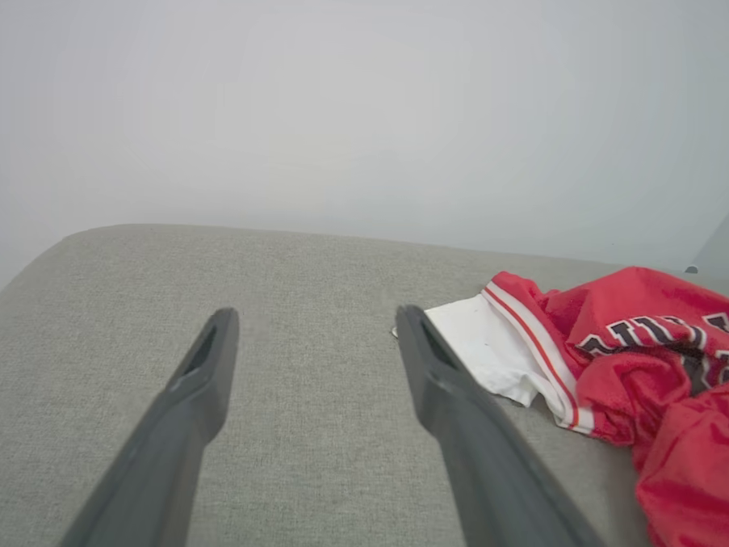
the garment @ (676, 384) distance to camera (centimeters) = 27.6
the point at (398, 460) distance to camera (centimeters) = 26.0
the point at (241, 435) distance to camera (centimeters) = 25.7
